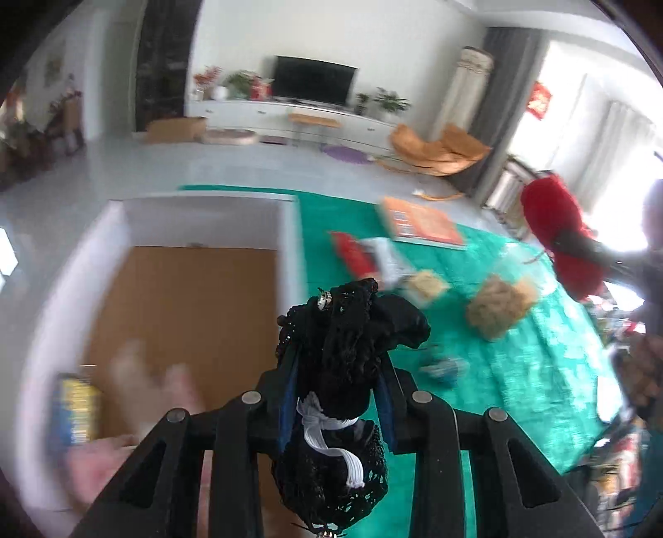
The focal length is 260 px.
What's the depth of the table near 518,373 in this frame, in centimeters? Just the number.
39.1

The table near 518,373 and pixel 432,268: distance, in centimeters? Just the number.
29.9

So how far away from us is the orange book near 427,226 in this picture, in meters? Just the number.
0.613

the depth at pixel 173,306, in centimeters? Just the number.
31.7

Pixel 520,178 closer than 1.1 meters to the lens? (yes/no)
No

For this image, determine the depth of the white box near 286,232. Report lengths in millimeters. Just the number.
334

